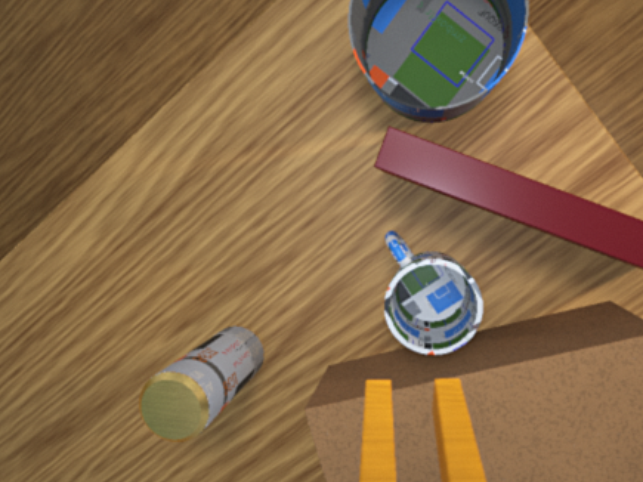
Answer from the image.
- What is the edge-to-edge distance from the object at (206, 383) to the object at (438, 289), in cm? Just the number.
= 13.3
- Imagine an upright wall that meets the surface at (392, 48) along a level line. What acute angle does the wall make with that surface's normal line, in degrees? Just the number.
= 0
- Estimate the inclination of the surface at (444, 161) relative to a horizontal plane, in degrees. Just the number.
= 0
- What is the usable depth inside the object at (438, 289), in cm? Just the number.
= 7.5
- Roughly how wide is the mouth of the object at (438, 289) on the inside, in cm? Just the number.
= 6.5
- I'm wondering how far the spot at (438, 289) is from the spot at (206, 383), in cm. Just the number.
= 20.9
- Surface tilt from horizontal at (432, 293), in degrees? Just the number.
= 0
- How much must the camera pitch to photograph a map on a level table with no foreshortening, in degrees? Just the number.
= 13
